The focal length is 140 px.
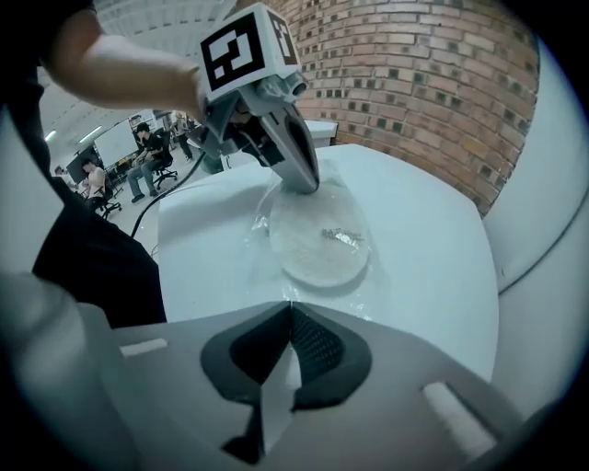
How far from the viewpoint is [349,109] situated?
1.835ft

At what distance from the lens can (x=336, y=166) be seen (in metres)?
0.343

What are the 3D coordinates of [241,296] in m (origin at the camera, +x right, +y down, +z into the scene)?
(-0.048, 0.059, 0.119)

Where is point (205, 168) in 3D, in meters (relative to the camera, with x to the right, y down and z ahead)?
(-1.619, -1.199, 2.194)

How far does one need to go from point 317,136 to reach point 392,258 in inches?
29.22

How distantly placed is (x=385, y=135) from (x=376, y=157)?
0.211 metres

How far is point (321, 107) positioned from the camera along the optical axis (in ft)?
2.174

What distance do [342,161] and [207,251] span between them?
41.5cm

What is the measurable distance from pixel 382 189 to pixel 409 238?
0.147 meters

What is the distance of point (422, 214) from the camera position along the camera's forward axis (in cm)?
21.3

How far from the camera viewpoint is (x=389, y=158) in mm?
464

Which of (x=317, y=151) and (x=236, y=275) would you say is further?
(x=317, y=151)

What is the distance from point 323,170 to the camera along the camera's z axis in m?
0.318

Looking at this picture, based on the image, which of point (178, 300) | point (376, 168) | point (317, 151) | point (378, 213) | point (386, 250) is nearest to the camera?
point (178, 300)

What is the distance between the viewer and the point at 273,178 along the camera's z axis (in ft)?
0.919

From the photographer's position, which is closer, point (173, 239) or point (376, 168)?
point (173, 239)

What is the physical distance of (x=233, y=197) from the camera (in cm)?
23.4

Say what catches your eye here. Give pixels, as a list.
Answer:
- slipper (317, 242)
